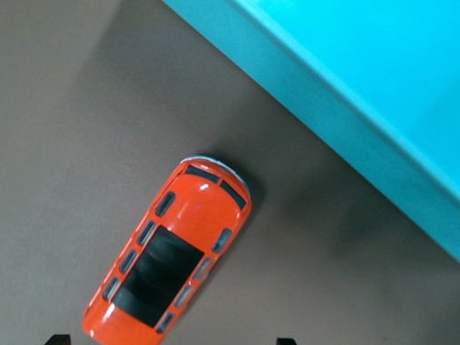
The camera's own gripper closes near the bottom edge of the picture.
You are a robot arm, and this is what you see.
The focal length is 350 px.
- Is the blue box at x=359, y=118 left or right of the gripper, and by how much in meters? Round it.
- 0.07 metres to the right
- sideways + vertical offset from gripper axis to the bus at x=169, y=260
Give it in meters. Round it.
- 0.00 metres to the left, then 0.04 metres up
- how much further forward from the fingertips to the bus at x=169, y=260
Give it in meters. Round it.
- 0.02 metres
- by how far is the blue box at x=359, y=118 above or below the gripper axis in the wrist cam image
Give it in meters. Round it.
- 0.10 metres up
